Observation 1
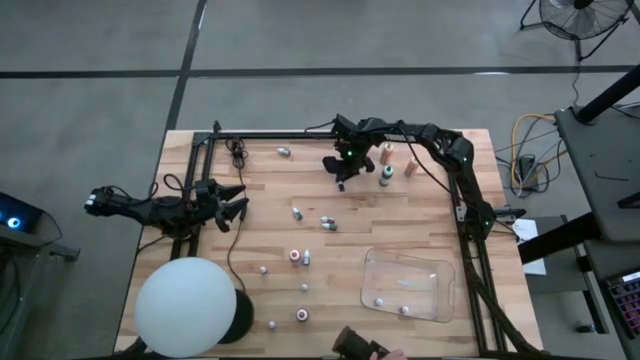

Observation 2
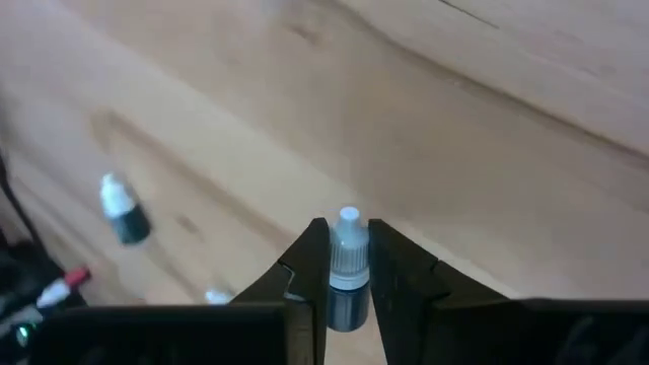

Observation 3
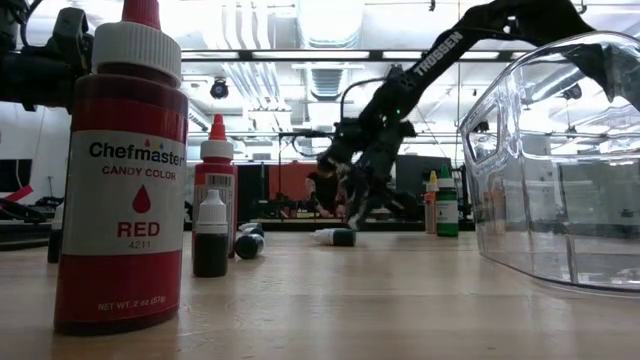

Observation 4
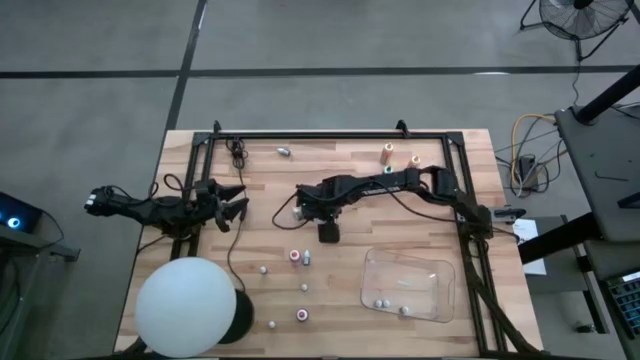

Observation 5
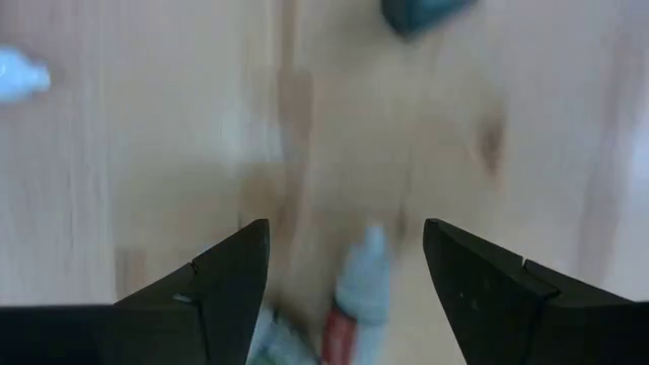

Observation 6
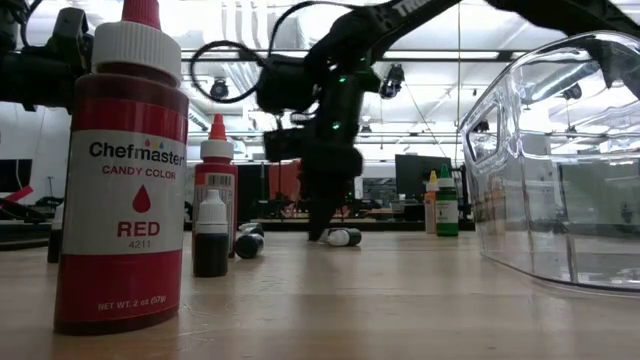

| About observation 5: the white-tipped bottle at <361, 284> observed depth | 12 cm. |
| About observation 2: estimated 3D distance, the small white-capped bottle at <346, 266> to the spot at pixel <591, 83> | 8 cm. |
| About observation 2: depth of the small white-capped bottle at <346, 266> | 10 cm. |
